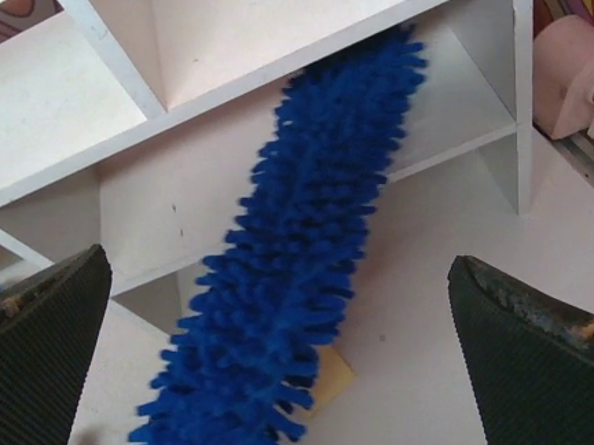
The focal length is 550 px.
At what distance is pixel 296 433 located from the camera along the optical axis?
288mm

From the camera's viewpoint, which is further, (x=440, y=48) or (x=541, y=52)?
(x=541, y=52)

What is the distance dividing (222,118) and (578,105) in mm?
291

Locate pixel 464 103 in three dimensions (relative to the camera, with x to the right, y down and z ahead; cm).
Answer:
(11.4, -8.2, 37.2)

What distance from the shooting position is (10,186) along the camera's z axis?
0.960 ft

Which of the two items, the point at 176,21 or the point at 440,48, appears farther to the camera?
the point at 440,48

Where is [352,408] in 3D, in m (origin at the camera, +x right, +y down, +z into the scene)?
(0.042, 0.141, 0.419)

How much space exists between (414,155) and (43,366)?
296 mm

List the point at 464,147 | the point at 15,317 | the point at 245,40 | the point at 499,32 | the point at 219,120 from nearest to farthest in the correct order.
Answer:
the point at 15,317 < the point at 245,40 < the point at 499,32 < the point at 464,147 < the point at 219,120

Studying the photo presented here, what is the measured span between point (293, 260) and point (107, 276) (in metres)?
0.18

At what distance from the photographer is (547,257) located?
42.6 cm

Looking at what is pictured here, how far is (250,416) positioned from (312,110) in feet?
0.64

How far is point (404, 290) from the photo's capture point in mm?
452

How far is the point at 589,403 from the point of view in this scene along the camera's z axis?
0.09m

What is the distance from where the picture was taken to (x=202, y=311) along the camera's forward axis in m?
0.32

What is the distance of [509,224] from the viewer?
0.45 meters

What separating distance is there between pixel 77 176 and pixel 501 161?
0.33m

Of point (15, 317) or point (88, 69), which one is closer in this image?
point (15, 317)

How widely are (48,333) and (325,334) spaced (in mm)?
208

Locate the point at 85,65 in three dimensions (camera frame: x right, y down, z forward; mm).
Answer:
(-128, -96, 323)

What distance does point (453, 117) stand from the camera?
369mm

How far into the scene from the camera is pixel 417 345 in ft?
1.40

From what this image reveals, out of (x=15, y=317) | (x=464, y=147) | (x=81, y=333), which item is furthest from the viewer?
(x=464, y=147)
